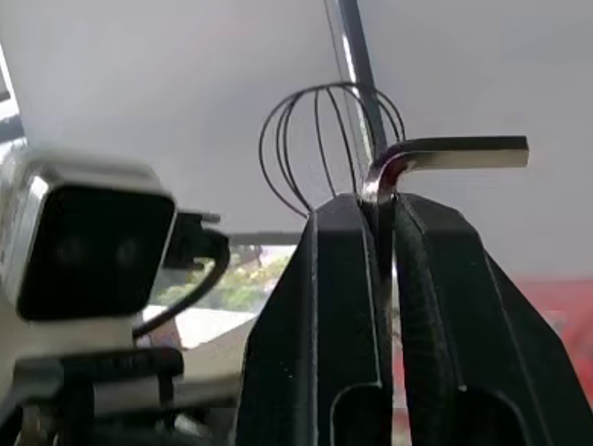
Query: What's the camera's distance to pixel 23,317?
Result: 15.7cm
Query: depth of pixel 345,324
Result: 6.6cm
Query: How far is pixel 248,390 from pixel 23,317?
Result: 11.5cm
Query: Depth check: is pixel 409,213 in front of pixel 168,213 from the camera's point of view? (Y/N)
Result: Y
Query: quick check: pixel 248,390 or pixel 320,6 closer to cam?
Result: pixel 248,390
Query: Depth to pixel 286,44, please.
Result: 105.7cm
